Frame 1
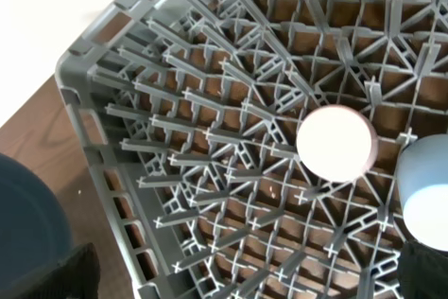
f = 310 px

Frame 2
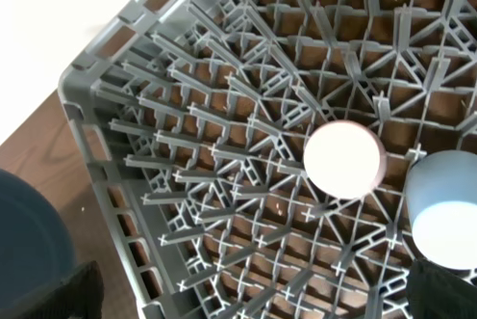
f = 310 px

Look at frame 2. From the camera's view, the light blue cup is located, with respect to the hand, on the right.
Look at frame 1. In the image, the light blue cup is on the right.
